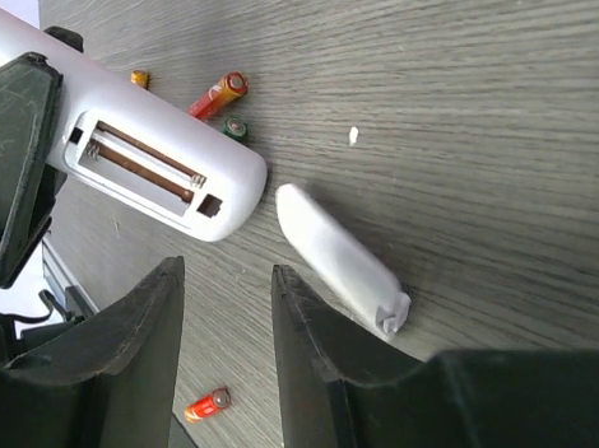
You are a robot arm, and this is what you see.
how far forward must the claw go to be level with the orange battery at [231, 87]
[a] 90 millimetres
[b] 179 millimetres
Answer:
[a]
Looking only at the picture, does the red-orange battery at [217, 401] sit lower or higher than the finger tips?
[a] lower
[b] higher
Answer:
[a]
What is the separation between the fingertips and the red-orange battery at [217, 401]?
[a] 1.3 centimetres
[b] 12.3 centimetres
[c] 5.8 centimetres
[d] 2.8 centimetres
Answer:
[b]
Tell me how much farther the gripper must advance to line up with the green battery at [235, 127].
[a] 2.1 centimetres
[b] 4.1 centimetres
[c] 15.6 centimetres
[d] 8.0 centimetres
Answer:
[d]
